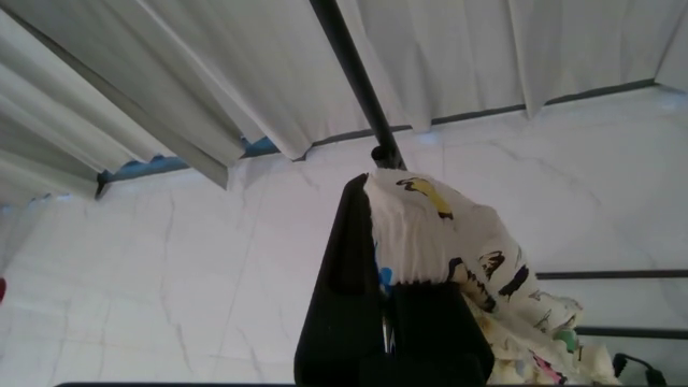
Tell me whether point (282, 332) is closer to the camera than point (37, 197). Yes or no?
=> yes
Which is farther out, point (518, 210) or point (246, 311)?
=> point (246, 311)
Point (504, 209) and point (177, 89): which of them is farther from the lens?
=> point (177, 89)
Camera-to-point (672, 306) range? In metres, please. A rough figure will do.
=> 0.8 m
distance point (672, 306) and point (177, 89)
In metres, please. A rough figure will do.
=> 1.7 m
